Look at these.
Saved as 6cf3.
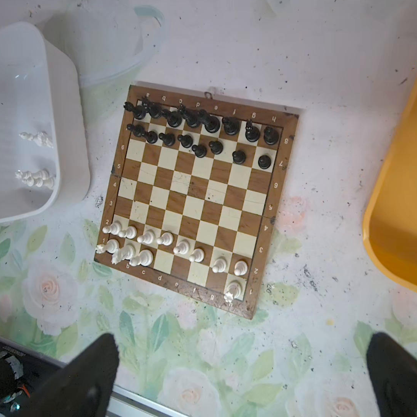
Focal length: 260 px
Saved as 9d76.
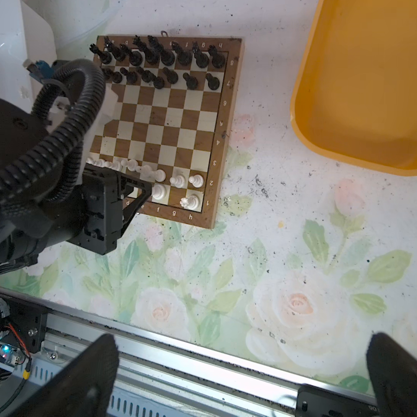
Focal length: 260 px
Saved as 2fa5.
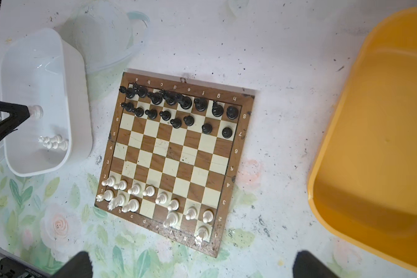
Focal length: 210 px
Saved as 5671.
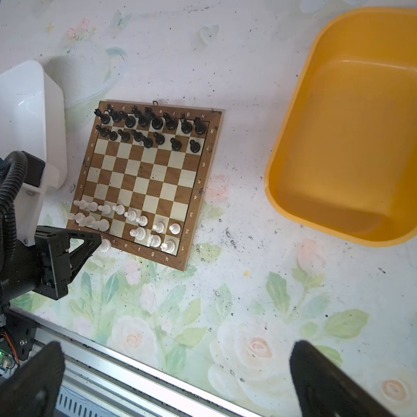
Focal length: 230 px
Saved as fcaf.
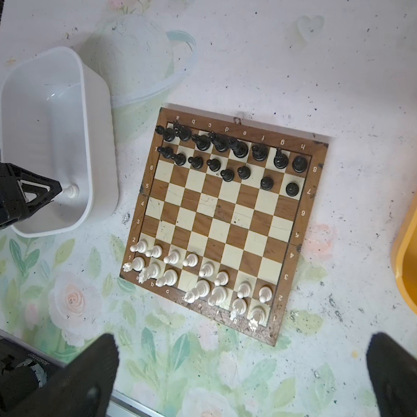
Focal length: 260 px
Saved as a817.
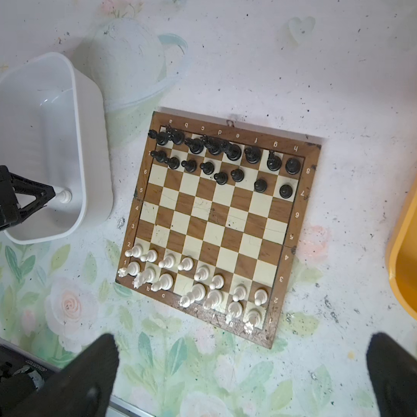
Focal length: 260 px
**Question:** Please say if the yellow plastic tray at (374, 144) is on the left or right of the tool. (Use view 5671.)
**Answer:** Right!

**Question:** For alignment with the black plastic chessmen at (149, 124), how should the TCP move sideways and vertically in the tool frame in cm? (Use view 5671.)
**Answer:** The move is 4.3 cm left and 4.4 cm up.

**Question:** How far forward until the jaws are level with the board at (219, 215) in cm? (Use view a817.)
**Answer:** 23.0 cm in the pointing direction.

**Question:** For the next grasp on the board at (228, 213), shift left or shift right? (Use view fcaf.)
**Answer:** That's left.

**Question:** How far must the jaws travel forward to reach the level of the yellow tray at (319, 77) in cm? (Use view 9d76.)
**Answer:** Around 28.7 cm forward.

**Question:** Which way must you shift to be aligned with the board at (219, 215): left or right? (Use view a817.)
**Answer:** Easy: left.

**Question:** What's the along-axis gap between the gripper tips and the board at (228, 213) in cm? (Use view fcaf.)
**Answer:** Roughly 23.1 cm ahead of the tips.

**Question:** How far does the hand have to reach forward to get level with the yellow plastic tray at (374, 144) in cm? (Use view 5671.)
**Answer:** 24.9 cm.

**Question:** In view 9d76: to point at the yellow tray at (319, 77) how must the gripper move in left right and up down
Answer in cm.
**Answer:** That's 9.9 cm right and 7.1 cm up.

